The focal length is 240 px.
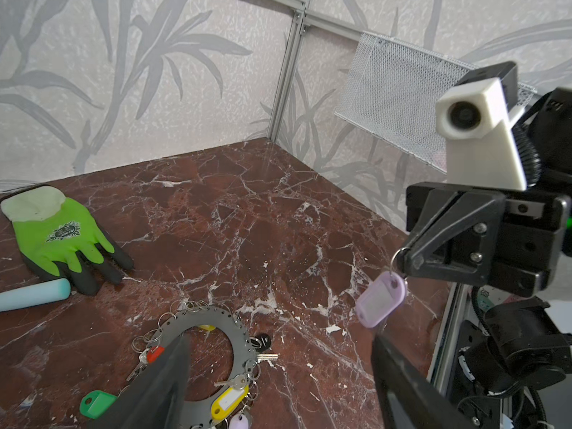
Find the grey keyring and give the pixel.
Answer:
(212, 319)

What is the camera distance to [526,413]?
393 millimetres

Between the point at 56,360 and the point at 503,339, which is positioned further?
the point at 503,339

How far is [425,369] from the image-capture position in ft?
1.325

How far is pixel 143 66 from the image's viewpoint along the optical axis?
0.505m

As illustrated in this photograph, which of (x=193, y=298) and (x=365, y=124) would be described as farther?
(x=365, y=124)

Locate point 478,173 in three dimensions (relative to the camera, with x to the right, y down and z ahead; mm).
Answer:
(150, -30, 192)

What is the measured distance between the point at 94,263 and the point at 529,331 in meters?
0.612

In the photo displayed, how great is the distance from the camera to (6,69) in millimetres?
367

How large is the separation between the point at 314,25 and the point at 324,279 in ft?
2.249

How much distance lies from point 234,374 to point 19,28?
0.576 meters

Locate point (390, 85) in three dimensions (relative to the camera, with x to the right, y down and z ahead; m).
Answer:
(0.263, -0.304, 0.611)

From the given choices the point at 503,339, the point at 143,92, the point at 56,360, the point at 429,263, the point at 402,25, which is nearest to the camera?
the point at 429,263

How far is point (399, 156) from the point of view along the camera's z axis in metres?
0.692

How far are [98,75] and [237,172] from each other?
1.132ft

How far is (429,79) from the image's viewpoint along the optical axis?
561 millimetres

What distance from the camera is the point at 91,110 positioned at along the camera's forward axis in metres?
0.476

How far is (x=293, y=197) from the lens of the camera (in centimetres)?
65.8
